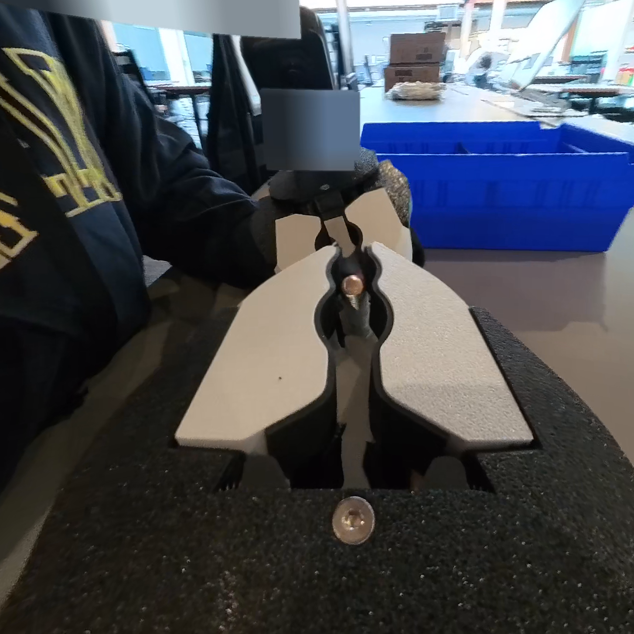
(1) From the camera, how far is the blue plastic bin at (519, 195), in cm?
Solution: Looking through the camera, the blue plastic bin at (519, 195) is about 30.4 centimeters away.
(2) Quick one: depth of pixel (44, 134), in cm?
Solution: Pixel (44, 134) appears at a camera distance of 19.5 centimeters.
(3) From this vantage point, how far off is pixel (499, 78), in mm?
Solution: The distance between the lens and pixel (499, 78) is 974 millimeters.
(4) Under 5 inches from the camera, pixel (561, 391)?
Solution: yes
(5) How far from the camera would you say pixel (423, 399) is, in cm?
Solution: Pixel (423, 399) lies at roughly 6.9 centimeters from the camera.
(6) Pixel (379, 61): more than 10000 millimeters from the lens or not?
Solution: no
